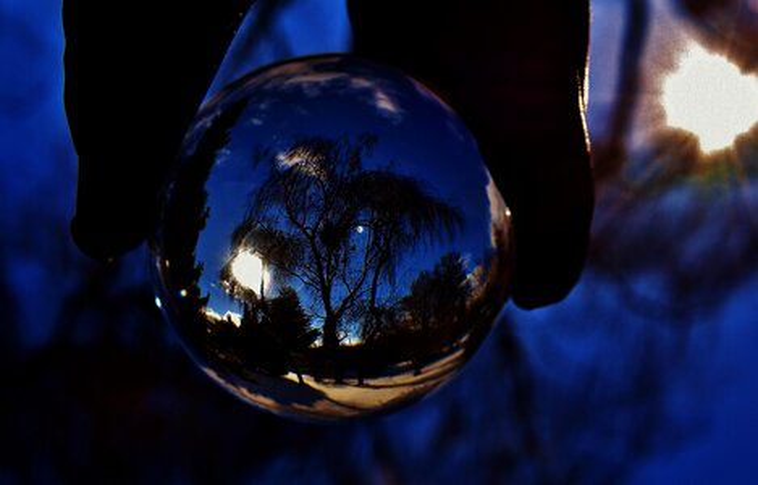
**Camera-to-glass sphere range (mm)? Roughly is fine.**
From the lens, the glass sphere is about 180 millimetres away.

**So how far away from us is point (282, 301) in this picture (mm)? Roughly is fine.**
Point (282, 301) sits 182 millimetres from the camera.

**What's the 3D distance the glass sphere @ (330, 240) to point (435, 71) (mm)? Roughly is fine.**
distance from the glass sphere @ (330, 240) to point (435, 71) is roughly 60 millimetres

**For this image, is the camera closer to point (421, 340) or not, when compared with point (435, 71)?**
Yes

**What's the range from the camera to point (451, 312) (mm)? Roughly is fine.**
In this image, the depth of point (451, 312) is roughly 192 millimetres.

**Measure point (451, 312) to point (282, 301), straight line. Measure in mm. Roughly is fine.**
In the real scene, point (451, 312) and point (282, 301) are separated by 30 millimetres, point to point.

